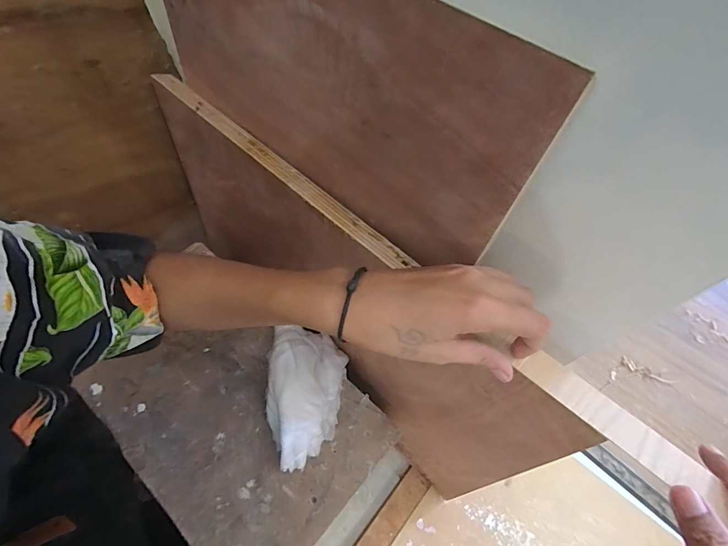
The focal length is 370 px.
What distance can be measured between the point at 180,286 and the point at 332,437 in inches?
10.02

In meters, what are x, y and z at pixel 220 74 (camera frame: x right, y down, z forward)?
(-0.141, -0.195, 0.369)

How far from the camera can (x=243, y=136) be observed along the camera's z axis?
0.383 meters

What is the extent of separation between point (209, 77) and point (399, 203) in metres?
0.252

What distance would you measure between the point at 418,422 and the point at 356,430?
0.077m

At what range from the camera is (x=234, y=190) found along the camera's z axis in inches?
18.00

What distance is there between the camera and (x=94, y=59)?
398 millimetres

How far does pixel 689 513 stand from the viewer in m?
0.200

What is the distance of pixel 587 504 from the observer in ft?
1.801

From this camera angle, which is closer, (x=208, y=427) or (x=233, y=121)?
(x=233, y=121)

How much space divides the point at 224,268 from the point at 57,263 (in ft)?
0.338

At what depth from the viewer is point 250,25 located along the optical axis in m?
0.290

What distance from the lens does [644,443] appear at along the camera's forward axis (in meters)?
0.227

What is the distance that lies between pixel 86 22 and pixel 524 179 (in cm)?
44.9

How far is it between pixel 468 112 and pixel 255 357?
1.258ft

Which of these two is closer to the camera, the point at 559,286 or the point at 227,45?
the point at 559,286

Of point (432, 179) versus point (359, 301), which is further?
point (432, 179)

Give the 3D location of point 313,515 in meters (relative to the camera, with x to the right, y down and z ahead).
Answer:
(-0.054, 0.259, 0.399)

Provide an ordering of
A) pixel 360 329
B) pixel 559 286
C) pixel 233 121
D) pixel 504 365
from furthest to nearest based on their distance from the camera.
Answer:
pixel 233 121 → pixel 559 286 → pixel 504 365 → pixel 360 329

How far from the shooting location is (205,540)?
38.4cm

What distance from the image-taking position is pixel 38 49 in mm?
359

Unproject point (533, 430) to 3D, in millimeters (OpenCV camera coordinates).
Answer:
(131, 122, 290)

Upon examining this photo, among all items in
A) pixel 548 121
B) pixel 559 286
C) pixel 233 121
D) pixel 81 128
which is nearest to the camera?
pixel 548 121
